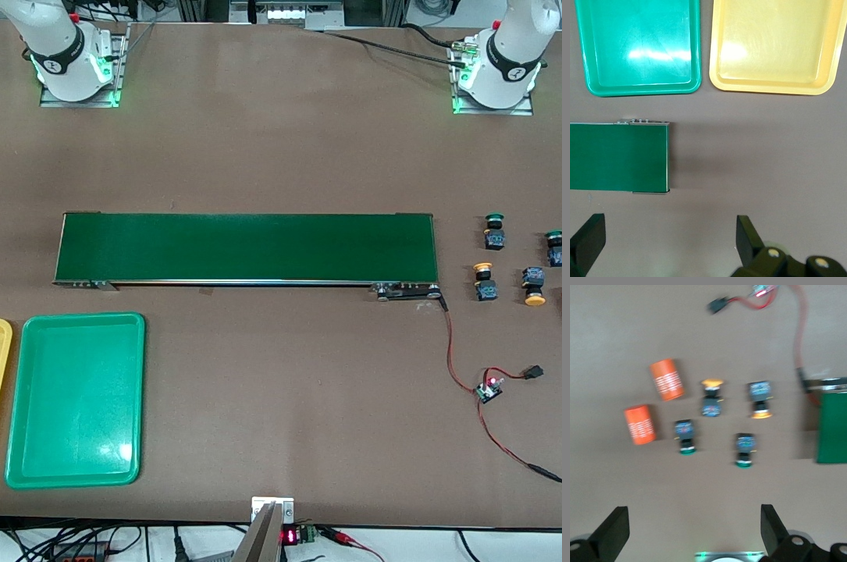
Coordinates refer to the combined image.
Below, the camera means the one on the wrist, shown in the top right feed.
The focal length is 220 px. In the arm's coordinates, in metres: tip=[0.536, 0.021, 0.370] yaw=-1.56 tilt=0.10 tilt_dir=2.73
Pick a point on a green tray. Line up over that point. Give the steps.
Green tray: at (640, 46)
Spot straight below the gripper: (687, 132)
Offset right in the image ≈ -0.099 m
Offset up in the image ≈ 0.192 m
Image right, in the arm's axes = (cos(yaw), sin(yaw)) = (cos(-1.56), sin(-1.56)) = (0.011, -1.000)
Image up, in the arm's axes = (-sin(yaw), cos(yaw)) = (1.000, 0.011)
Move = offset right * image right + offset up * image up = -0.099 * (0.011, -1.000) + 0.192 * (1.000, 0.011) = (0.191, 0.101) m
Target = tip + move = (0.536, 0.021) + (0.191, 0.101) = (0.727, 0.122) m
Distance to move = sqrt(0.191^2 + 0.101^2) = 0.216 m
Lined up before moving (within 0.02 m)? 0.216 >= 0.02, so no
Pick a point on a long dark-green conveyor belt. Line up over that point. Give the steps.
Long dark-green conveyor belt: at (583, 156)
Spot straight below the gripper: (687, 132)
Offset right in the image ≈ -0.223 m
Offset up in the image ≈ -0.039 m
Image right, in the arm's axes = (cos(yaw), sin(yaw)) = (cos(-1.56), sin(-1.56)) = (0.011, -1.000)
Image up, in the arm's axes = (-sin(yaw), cos(yaw)) = (1.000, 0.011)
Move = offset right * image right + offset up * image up = -0.223 * (0.011, -1.000) + (-0.039) * (1.000, 0.011) = (-0.041, 0.223) m
Target = tip + move = (0.536, 0.021) + (-0.041, 0.223) = (0.495, 0.244) m
Distance to move = sqrt((-0.041)^2 + 0.223^2) = 0.227 m
Lined up before moving (within 0.02 m)? 0.227 >= 0.02, so no
